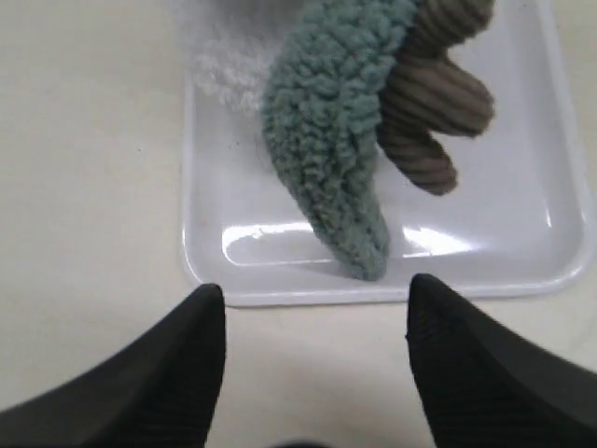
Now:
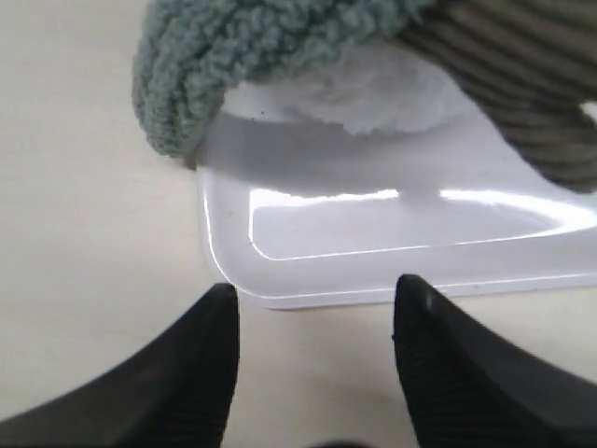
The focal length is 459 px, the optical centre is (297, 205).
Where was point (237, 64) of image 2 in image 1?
moved
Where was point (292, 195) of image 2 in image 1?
[258, 212]
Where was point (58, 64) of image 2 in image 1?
[71, 96]
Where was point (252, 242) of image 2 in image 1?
[221, 250]
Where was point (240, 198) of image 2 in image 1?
[214, 212]
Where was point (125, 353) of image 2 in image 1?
[104, 341]
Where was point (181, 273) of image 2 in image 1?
[159, 274]
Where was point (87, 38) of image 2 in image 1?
[97, 76]
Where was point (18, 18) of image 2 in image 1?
[40, 56]
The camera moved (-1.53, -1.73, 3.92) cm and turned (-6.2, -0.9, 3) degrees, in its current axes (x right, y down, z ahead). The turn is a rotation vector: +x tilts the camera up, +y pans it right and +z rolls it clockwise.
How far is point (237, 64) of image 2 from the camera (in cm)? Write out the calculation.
In image 1: it moved, so can't triangulate
Estimated depth ≈ 10.2 cm
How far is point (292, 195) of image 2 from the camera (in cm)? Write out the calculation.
In image 1: (258, 212)
Lens distortion: small
With the camera's turn undone = (258, 212) rotated by (6.2, 0.9, -3) degrees = (264, 164)
Parallax in y = 164 - 195 = -31 px
Pixels from centre = 164 - 205 = -41 px
Depth = (focal length × move down - pixels from centre × move ahead) / parallax = (459 × (-1.73) - (-41) × 3.92) / (-31) = (-794.07 - (-160.72)) / (-31) = -633.35 / (-31) = 20.4 cm
